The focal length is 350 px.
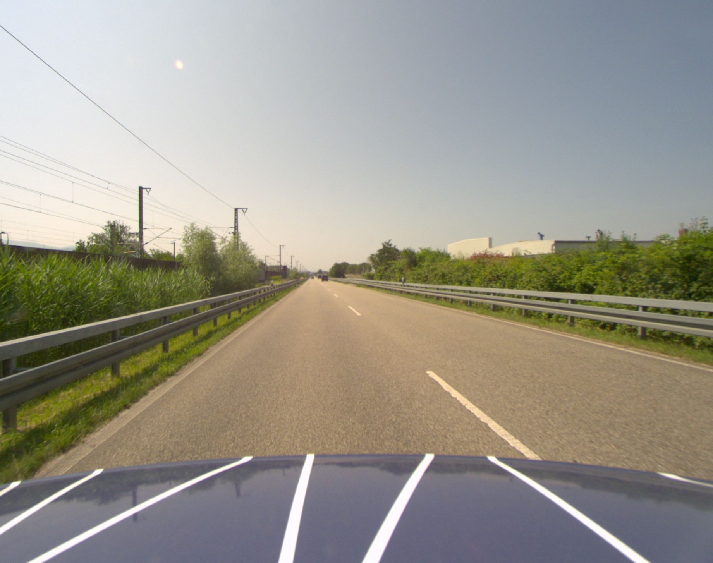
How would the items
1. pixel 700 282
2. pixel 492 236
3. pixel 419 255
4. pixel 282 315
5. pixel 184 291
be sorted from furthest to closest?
pixel 492 236 > pixel 419 255 > pixel 282 315 > pixel 184 291 > pixel 700 282

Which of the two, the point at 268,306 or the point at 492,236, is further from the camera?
the point at 492,236

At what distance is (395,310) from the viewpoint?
1566 cm

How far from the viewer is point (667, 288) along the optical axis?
9439 millimetres

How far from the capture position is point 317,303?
20.4 m

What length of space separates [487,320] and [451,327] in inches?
80.0

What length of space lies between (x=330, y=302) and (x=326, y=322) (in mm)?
8630

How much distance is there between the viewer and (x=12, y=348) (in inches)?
216

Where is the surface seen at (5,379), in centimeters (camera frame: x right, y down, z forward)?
(-361, 101, 319)

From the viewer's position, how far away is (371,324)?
38.1 ft

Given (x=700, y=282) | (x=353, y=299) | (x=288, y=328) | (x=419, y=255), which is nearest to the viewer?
(x=700, y=282)

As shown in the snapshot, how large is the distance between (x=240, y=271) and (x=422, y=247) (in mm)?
19441

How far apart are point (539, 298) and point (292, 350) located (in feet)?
25.1

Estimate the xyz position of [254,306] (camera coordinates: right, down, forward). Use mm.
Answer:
(-5760, 1384, 19038)

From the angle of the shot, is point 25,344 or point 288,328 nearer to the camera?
point 25,344

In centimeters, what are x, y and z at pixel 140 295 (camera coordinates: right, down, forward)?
(-598, 38, 904)

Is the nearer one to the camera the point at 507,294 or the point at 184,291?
the point at 184,291

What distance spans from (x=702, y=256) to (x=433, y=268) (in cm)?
1670

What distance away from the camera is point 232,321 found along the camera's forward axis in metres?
12.8

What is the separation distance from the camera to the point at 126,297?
801cm

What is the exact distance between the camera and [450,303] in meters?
18.0

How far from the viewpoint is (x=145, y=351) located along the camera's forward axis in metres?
5.62

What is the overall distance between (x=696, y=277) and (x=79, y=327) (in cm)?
1306
